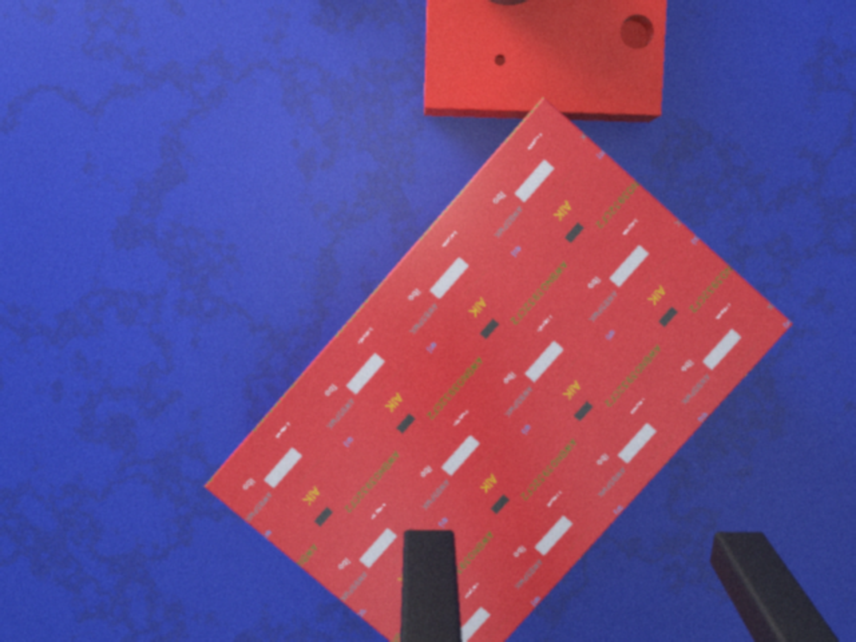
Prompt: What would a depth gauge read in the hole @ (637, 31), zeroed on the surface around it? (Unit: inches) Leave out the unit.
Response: 0.4

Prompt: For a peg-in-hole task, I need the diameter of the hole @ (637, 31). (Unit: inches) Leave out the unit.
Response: 0.7

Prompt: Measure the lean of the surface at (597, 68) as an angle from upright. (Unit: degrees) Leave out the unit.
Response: 90

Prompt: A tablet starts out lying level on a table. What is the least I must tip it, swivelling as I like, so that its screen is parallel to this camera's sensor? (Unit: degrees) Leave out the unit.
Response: 5

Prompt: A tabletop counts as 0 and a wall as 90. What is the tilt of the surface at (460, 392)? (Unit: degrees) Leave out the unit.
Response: 0

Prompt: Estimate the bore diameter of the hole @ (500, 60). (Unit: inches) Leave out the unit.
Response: 0.2

